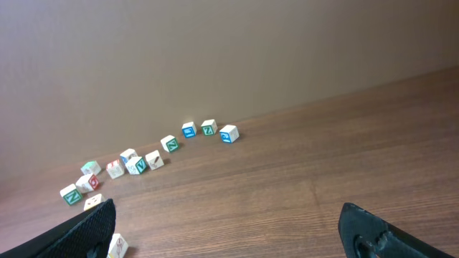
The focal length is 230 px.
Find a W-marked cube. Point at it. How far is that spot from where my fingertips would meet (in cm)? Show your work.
Where the fingertips would meet: pixel (226, 213), depth ≈ 9.5 cm
W-marked cube: pixel (136, 165), depth ≈ 52.3 cm
Forward = object depth - fingertip depth = 52.3 - 9.5 = 42.8 cm
Right of the fingertips ≈ -20.4 cm
Down from the fingertips ≈ 4.8 cm
Straight-line distance = sqrt(forward^2 + right^2 + down^2) = sqrt(42.8^2 + (-20.4)^2 + 4.8^2) = 47.7 cm
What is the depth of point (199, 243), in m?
0.313
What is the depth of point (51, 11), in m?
0.532
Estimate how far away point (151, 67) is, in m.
0.583
